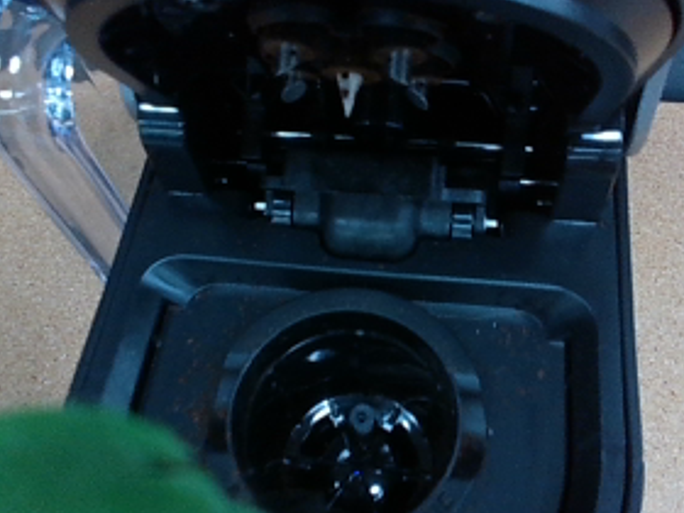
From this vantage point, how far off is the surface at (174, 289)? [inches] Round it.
It's 7 inches away.

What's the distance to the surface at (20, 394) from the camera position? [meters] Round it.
It's roughly 0.46 meters from the lens.

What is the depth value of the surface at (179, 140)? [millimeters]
Estimated at 169 millimeters.

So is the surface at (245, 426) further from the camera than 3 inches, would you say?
yes

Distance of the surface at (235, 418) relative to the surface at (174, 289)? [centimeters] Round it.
Just about 4 centimeters.

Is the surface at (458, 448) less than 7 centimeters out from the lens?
no

